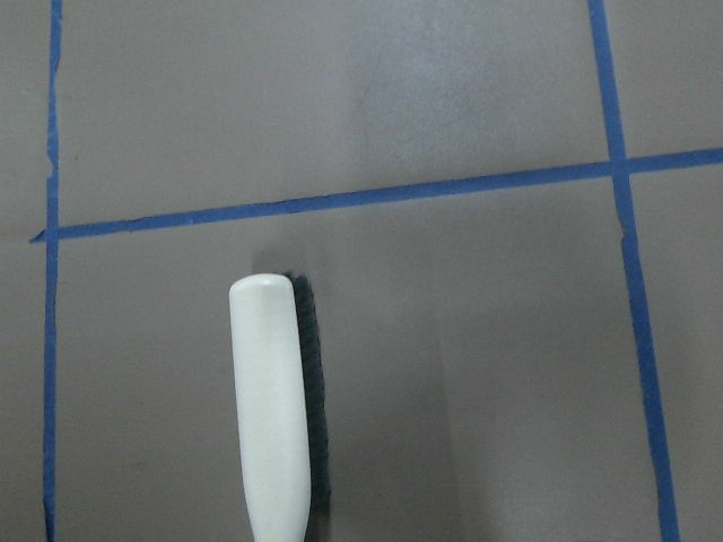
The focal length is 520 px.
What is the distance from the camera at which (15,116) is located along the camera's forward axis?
413 millimetres

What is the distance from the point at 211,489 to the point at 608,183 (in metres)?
0.328

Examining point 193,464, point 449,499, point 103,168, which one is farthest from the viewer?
point 103,168

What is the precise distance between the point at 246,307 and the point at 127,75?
0.225 m

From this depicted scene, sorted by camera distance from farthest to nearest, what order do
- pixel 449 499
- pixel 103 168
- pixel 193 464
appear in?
pixel 103 168 → pixel 193 464 → pixel 449 499

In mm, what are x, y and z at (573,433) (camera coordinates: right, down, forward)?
(128, 100, 317)

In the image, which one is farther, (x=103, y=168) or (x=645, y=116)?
(x=103, y=168)

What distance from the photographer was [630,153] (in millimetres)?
329

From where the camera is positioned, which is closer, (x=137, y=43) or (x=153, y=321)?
(x=153, y=321)

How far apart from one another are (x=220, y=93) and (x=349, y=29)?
0.104 metres

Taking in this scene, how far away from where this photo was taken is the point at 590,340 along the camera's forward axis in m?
0.321

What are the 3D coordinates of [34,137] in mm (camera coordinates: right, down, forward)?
(-257, -104, 408)

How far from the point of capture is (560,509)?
31.3cm

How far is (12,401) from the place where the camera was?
0.387 meters

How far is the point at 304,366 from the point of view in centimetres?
35.0

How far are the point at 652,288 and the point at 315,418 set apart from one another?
0.743 ft

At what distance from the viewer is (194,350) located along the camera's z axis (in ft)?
1.201

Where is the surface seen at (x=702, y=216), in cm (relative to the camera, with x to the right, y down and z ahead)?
(20.7, -3.2, 31.8)

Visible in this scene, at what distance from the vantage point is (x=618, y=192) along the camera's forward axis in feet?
1.075

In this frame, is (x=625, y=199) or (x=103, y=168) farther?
(x=103, y=168)

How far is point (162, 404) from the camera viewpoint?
0.366 meters

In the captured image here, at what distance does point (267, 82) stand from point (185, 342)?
195 mm

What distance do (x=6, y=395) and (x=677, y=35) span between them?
0.530 metres
